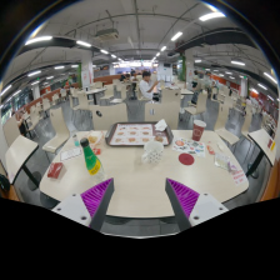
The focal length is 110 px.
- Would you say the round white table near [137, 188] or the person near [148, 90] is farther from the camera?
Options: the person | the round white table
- the person
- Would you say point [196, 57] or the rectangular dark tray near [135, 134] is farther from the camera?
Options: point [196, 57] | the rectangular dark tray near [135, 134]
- point [196, 57]
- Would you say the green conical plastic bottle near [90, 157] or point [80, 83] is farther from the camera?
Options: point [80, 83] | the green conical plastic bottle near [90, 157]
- point [80, 83]
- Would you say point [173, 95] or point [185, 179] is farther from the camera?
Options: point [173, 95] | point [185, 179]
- point [173, 95]
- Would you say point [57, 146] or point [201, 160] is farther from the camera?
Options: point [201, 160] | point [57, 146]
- point [57, 146]
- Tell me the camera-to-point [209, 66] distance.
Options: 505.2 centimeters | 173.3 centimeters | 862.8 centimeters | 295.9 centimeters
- 505.2 centimeters
